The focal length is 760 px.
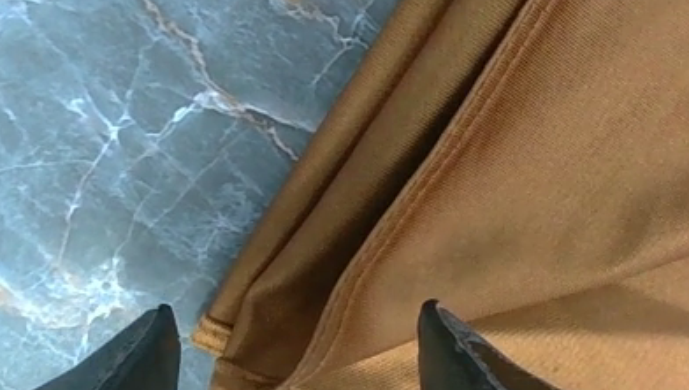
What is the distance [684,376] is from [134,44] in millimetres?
152

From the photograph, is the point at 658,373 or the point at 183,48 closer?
the point at 183,48

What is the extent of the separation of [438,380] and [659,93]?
8.1 cm

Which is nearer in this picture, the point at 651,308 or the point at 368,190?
the point at 368,190

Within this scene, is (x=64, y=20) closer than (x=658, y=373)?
Yes

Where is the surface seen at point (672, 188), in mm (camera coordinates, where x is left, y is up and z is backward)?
(-72, 1, -171)

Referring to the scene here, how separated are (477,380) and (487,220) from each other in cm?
6.8

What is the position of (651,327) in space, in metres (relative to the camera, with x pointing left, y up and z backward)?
(-0.074, -0.032, -0.185)

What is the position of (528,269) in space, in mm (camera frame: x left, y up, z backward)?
(-41, -17, -172)

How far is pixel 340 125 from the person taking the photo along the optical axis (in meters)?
0.156

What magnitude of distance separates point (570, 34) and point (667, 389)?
0.095 metres

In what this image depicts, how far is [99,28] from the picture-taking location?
0.148 meters

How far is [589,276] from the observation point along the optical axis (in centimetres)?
17.3

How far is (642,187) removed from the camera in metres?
0.170

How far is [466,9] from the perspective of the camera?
0.484 ft

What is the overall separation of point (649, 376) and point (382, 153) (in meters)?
0.093

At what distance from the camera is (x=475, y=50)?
150mm

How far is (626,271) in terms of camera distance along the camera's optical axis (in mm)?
172

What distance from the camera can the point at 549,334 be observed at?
181 mm

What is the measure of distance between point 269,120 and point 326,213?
0.89 inches

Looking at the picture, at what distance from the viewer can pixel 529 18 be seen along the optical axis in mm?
148
